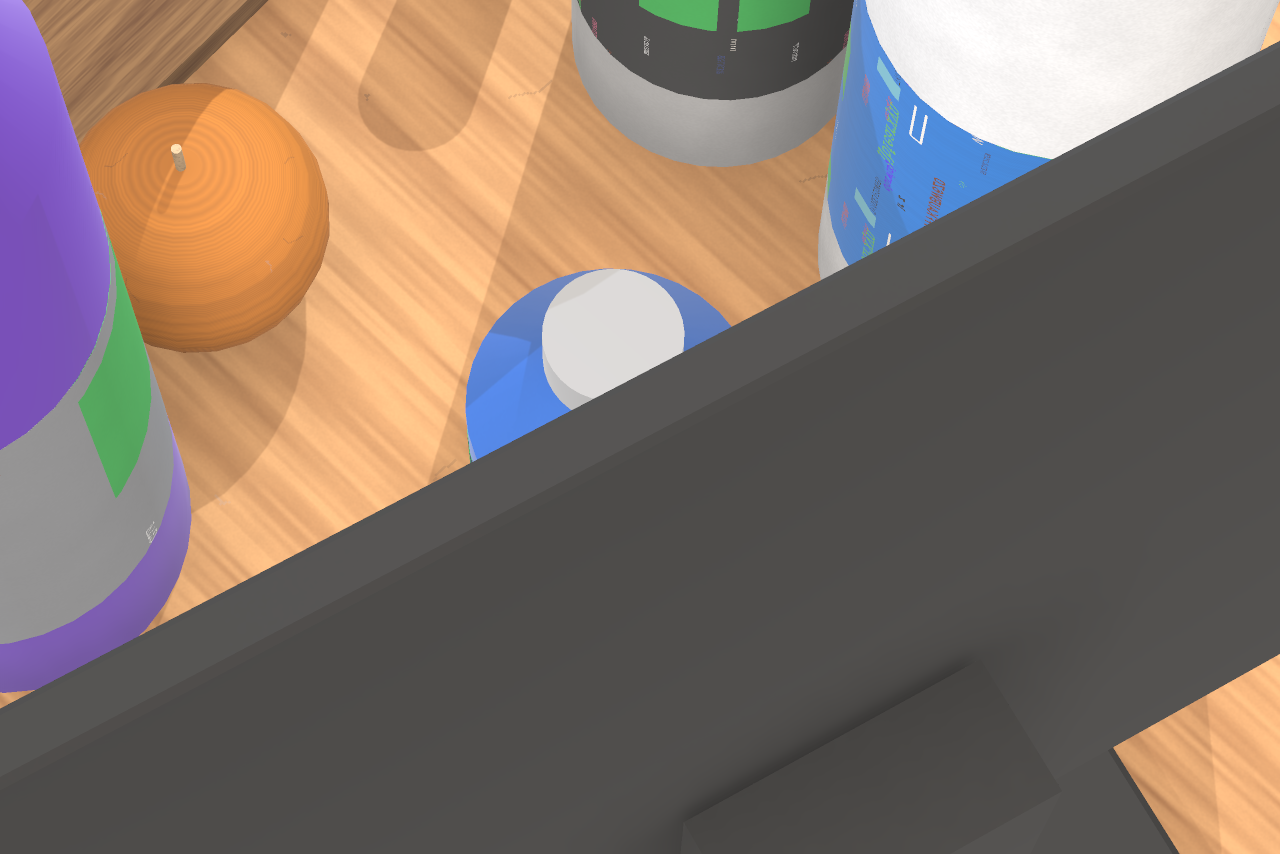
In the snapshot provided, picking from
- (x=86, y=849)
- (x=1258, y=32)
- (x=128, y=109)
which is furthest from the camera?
(x=128, y=109)

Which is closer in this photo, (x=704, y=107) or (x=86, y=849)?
(x=86, y=849)

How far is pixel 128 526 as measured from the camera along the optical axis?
79.7 centimetres

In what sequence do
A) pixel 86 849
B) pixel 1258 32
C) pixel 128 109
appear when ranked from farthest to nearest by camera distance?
pixel 128 109
pixel 1258 32
pixel 86 849

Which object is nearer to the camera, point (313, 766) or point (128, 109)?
point (313, 766)

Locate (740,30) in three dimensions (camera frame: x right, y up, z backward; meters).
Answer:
(0.024, 0.094, -0.827)

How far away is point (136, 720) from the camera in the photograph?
37.1 cm

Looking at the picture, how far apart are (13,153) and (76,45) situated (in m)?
0.269

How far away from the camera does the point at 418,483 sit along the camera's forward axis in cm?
86.9

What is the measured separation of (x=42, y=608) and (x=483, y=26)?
0.209 metres

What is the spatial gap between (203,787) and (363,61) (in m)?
0.522

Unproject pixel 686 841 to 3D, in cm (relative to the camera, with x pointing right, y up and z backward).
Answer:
(0.7, -6.6, -56.2)

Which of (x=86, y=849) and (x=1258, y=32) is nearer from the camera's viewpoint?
(x=86, y=849)

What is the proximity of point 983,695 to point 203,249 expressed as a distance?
0.323 metres

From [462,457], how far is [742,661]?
38.9cm

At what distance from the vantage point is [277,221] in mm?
837

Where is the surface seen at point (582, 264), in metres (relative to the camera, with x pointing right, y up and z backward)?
(-0.015, 0.041, -0.890)

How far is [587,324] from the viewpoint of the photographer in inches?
29.04

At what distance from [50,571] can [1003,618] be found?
29.4 centimetres

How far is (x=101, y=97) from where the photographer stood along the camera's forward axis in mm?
893

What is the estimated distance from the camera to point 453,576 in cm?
38.5

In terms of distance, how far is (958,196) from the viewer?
76.3 centimetres

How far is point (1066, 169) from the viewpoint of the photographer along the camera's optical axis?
1.287ft
